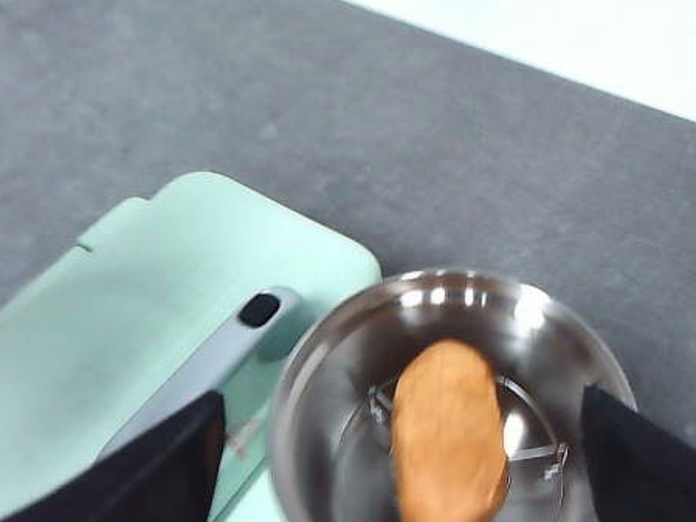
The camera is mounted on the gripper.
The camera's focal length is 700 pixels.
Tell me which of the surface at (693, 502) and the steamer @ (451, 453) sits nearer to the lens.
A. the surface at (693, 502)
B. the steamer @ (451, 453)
A.
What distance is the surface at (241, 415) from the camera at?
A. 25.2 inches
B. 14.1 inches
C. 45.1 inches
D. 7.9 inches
B.
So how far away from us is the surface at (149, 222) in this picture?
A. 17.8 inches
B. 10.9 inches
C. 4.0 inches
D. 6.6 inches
A.
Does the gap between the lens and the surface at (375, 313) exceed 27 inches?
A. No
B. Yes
A.
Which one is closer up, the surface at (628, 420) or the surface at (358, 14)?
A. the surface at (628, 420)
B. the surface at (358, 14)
A.
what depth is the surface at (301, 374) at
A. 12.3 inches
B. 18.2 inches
A.
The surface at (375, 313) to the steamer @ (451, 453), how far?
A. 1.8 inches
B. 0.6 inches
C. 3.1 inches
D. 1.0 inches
C.
